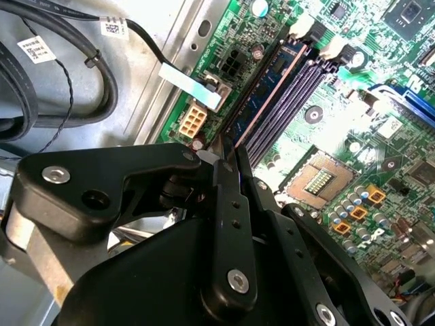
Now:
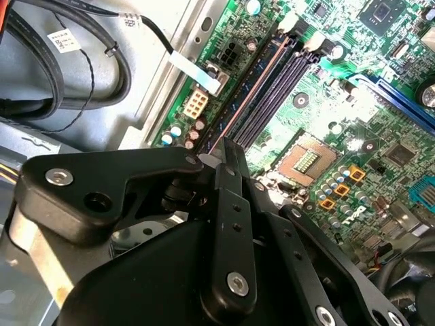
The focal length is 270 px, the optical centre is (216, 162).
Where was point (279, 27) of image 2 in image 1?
[291, 31]
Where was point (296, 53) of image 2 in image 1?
[310, 62]
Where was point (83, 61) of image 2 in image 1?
[61, 73]
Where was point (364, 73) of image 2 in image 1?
[388, 82]
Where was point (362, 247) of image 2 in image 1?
[379, 272]
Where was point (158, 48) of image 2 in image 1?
[148, 56]
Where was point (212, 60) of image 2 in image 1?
[211, 70]
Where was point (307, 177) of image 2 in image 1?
[320, 199]
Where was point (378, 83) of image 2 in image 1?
[405, 95]
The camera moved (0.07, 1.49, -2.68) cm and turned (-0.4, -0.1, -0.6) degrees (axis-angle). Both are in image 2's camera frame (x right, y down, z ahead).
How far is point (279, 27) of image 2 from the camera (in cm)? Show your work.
Match in image 1: (291, 31)
Lens distortion: small
Without the rotation = (291, 31) rotated by (0.4, 0.1, 0.6) degrees = (293, 29)
Shift in x = 293 - 279 = 14 px
Pixels from centre = 293 - 216 = 77 px
Depth = (focal length * move right - pixels from centre * move ahead) / shift = (270 * 0.07 - 77 * (-2.68)) / 14 = (18.9 - (-206.36)) / 14 = 225.26 / 14 = 16.1 cm
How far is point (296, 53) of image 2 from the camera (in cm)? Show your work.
Match in image 1: (310, 62)
Lens distortion: small
Without the rotation = (310, 62) rotated by (0.4, 0.1, 0.6) degrees = (312, 61)
Shift in x = 312 - 296 = 16 px
Pixels from centre = 312 - 216 = 96 px
Depth = (focal length * move right - pixels from centre * move ahead) / shift = (270 * 0.07 - 96 * (-2.68)) / 16 = (18.9 - (-257.28)) / 16 = 276.18 / 16 = 17.3 cm
